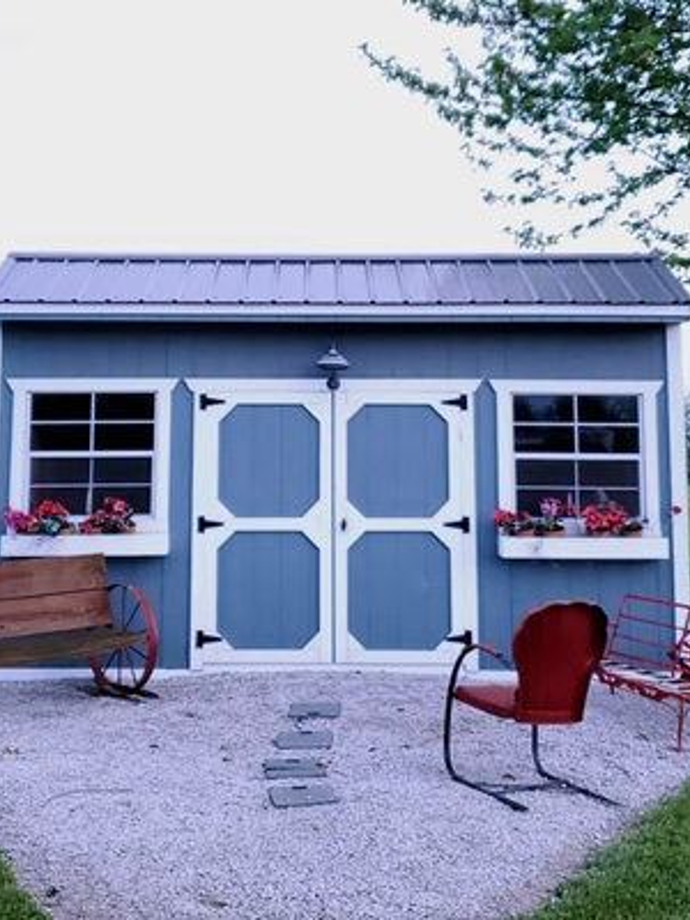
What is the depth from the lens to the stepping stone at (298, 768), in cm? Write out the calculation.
Edges: (261, 769), (327, 766)
Actual size across the line of sight ~ 32.1 cm
Size in pixels = sqrt((327 - 261)**2 + (769 - 766)**2) = 66 px
Focal length ~ 750 px
Distance from the camera = focal length * actual size / size in pixels = 750 * 32.1 / 66 = 364.8 cm
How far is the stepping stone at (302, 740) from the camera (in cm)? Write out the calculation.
Edges: (273, 740), (333, 740)
Actual size across the line of sight ~ 32.6 cm
Size in pixels = 333 - 273 = 60 px
Distance from the camera = focal length * actual size / size in pixels = 750 * 32.6 / 60 = 407.5 cm
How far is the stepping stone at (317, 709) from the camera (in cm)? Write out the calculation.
Edges: (287, 712), (341, 710)
Actual size across the line of sight ~ 33.7 cm
Size in pixels = sqrt((341 - 287)**2 + (712 - 710)**2) = 54 px
Distance from the camera = focal length * actual size / size in pixels = 750 * 33.7 / 54 = 468.1 cm
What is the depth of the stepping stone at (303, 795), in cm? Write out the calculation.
Edges: (268, 798), (338, 796)
Actual size across the line of sight ~ 30.7 cm
Size in pixels = sqrt((338 - 268)**2 + (798 - 796)**2) = 70 px
Distance from the camera = focal length * actual size / size in pixels = 750 * 30.7 / 70 = 328.9 cm
